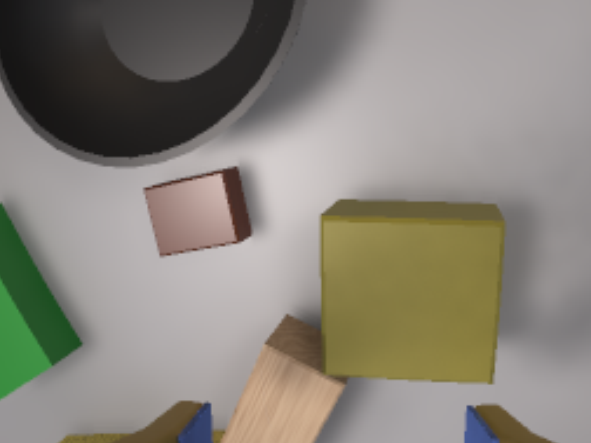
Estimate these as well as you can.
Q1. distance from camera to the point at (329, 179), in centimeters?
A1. 19.3 cm.

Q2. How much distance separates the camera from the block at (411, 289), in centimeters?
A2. 15.9 cm.

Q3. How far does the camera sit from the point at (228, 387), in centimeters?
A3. 21.8 cm.

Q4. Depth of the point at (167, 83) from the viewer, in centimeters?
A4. 19.6 cm.

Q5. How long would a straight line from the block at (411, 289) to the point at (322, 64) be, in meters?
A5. 0.079 m.

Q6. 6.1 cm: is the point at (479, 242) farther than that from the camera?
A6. Yes.

